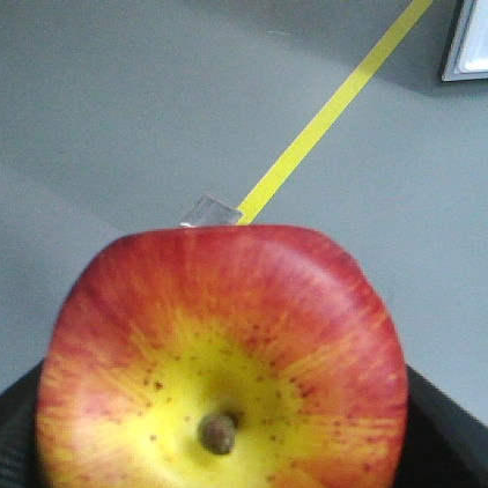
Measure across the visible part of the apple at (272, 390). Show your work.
True span ≈ 6.5 cm
Endpoints: (39, 390), (406, 390)
Apparent span = 406 − 39 = 367 px
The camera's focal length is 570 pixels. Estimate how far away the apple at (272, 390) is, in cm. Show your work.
Distance from the camera = focal length × true span ÷ apparent span = 570 × 6.5 ÷ 367 = 10.1 cm
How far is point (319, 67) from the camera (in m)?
1.644
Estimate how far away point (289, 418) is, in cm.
10.1
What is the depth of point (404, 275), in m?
1.260
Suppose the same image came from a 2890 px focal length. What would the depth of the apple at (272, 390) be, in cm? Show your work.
Distance from the camera = focal length × true span ÷ apparent span = 2890 × 6.5 ÷ 367 = 51.2 cm
